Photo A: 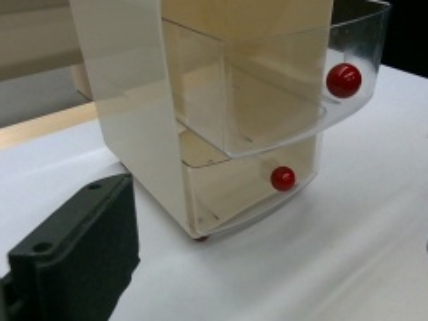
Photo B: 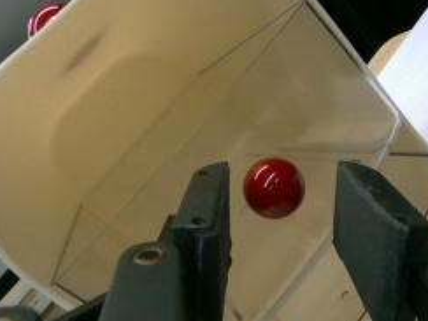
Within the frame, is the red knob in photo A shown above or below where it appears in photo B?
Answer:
above
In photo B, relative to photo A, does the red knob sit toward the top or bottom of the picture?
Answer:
bottom
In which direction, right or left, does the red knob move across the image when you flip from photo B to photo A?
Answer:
right
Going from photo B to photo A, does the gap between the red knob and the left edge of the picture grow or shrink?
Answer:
grow
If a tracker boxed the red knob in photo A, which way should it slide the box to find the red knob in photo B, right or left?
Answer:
left
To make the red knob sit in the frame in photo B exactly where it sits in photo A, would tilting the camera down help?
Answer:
yes
